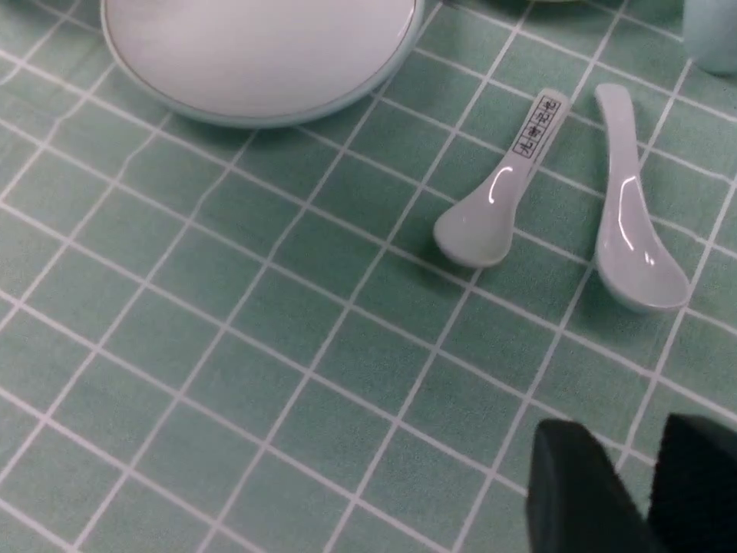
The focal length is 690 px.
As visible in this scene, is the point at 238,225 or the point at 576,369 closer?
the point at 576,369

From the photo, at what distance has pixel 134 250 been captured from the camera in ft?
1.182

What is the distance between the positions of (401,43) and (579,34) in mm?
108

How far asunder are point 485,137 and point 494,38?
0.226ft

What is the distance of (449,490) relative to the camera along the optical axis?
313mm

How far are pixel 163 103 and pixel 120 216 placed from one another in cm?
6.5

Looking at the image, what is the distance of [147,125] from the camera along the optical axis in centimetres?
38.9

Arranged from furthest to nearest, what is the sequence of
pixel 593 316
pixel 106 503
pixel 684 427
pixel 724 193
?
pixel 724 193 → pixel 593 316 → pixel 106 503 → pixel 684 427

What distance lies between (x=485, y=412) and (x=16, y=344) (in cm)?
23.0

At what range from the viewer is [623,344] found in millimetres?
339

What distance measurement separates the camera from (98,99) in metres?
0.396

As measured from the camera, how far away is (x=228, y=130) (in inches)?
15.25

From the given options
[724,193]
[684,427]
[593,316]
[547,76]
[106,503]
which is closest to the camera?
[684,427]

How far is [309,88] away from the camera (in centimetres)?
38.0

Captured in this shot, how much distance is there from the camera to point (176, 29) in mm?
401

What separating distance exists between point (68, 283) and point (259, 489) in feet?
0.473

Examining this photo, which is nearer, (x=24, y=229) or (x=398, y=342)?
(x=398, y=342)

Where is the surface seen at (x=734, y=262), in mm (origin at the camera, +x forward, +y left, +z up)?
(356, -186, 7)

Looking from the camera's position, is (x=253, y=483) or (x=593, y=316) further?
(x=593, y=316)

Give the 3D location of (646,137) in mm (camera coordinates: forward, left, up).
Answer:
(385, -153, 76)

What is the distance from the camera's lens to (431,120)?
38.9cm

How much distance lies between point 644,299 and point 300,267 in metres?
0.169

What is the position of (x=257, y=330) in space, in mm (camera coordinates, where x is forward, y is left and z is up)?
(343, 55, -27)
